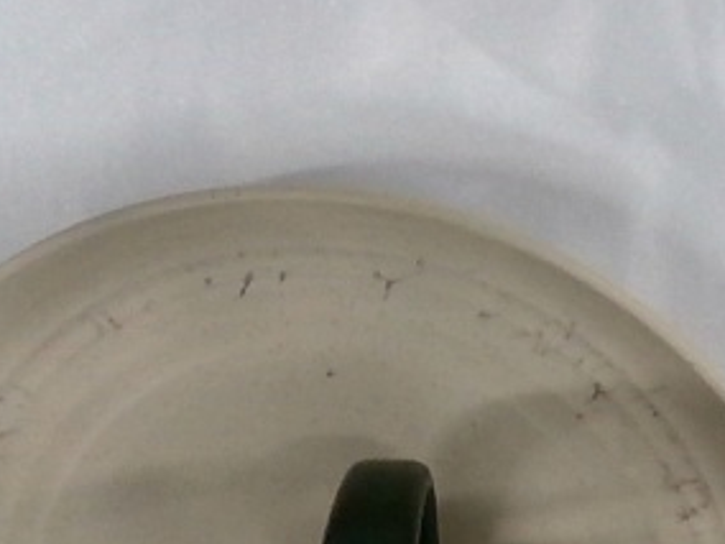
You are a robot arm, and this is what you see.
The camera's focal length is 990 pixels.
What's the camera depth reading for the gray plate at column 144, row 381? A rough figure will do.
9 in
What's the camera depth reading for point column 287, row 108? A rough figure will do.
8 in
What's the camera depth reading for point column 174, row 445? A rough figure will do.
9 in
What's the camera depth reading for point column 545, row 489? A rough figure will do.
9 in
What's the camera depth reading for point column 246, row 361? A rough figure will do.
9 in
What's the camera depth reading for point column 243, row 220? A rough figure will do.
8 in
